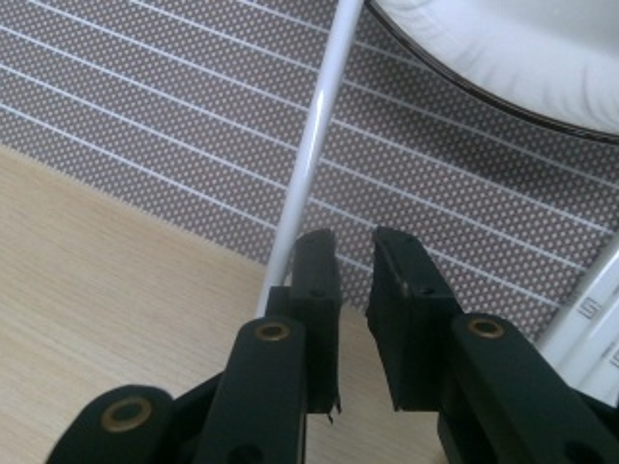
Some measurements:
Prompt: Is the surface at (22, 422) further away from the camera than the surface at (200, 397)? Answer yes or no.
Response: yes

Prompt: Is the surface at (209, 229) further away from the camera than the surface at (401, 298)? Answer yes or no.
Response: yes

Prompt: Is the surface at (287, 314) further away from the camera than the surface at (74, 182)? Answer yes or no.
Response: no

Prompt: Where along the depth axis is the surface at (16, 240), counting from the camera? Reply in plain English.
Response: Looking through the camera, the surface at (16, 240) is about 0.148 m away.

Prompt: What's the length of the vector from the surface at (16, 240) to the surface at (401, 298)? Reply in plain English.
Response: The actual distance between the surface at (16, 240) and the surface at (401, 298) is close to 0.140 m.

